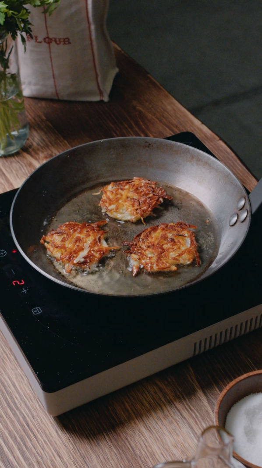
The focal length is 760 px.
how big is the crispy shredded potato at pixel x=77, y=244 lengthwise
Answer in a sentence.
I'd guess 87 millimeters.
